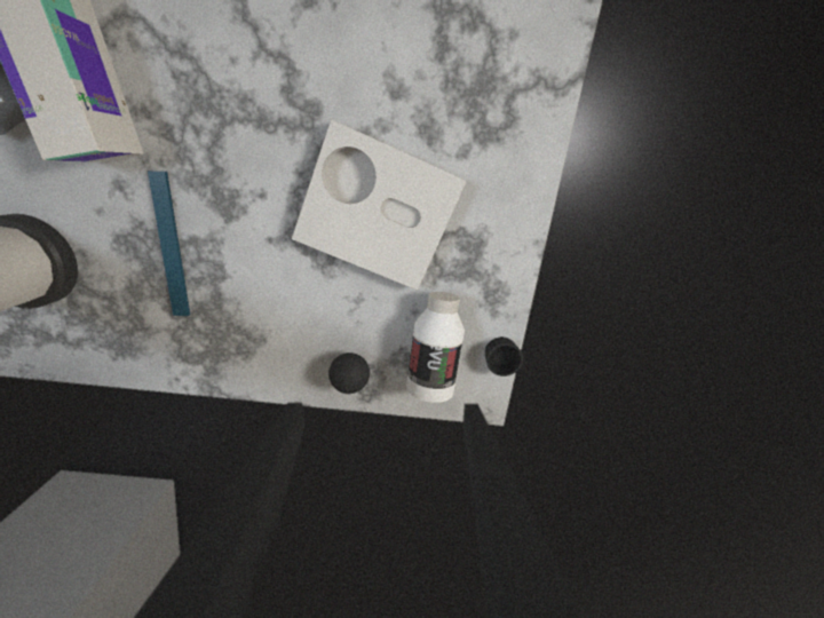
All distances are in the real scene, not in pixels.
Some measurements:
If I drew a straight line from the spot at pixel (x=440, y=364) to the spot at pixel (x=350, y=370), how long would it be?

Roughly 8.9 cm

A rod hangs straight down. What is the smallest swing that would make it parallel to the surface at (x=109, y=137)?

Roughly 0 degrees

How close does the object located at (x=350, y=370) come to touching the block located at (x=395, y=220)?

Roughly 8.8 cm

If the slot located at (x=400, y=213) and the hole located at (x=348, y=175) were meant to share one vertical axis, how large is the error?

Roughly 5.6 cm

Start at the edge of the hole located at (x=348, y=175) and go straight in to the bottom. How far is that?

Roughly 1.8 cm

